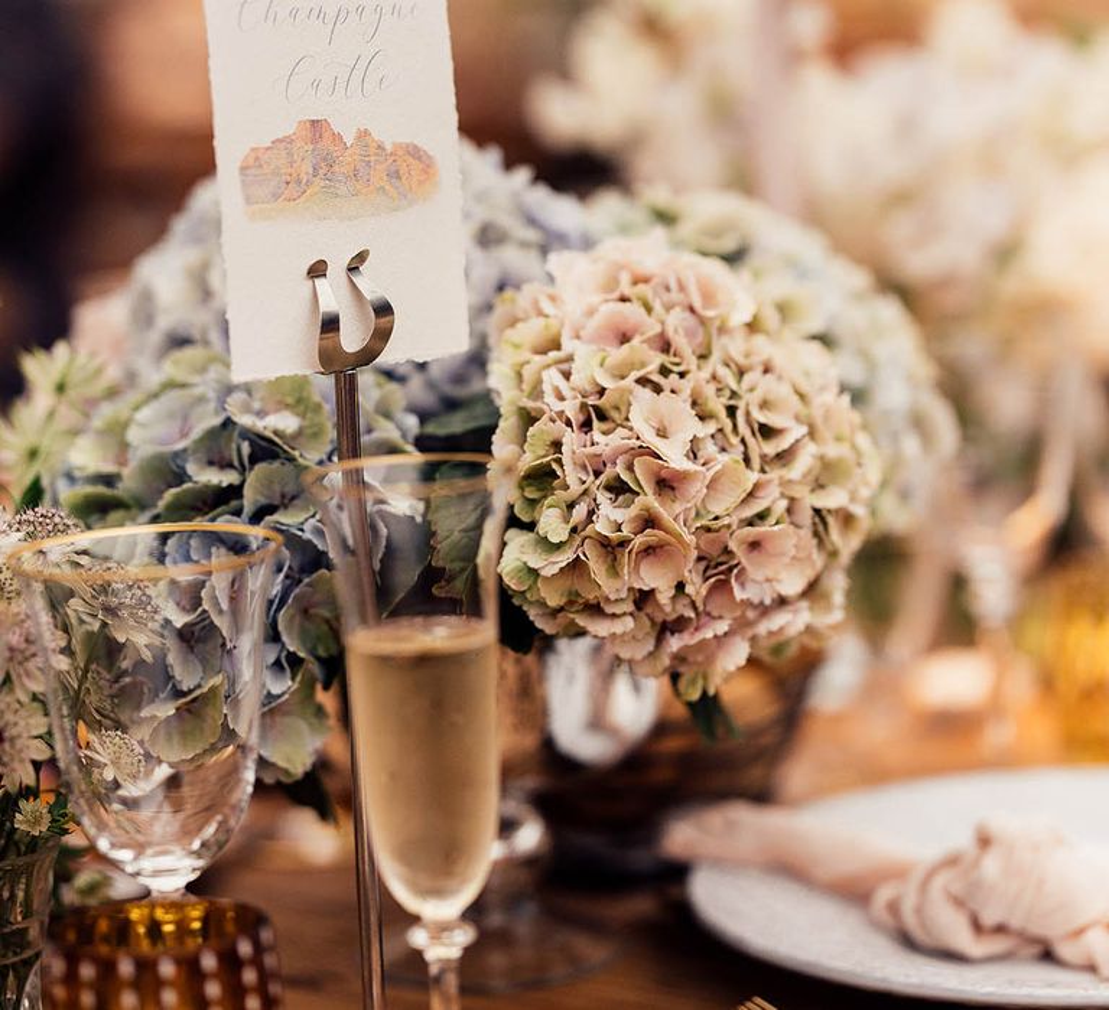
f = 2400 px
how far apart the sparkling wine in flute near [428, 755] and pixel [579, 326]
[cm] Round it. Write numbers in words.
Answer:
Nineteen centimetres.
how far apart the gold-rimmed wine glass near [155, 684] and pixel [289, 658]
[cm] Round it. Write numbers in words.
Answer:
Nine centimetres.
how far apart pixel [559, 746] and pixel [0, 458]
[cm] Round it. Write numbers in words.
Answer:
Twenty-seven centimetres.
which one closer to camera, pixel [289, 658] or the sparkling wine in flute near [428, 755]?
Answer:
The sparkling wine in flute near [428, 755].
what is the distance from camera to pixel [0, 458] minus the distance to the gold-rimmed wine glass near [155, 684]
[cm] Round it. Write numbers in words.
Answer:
Nineteen centimetres.
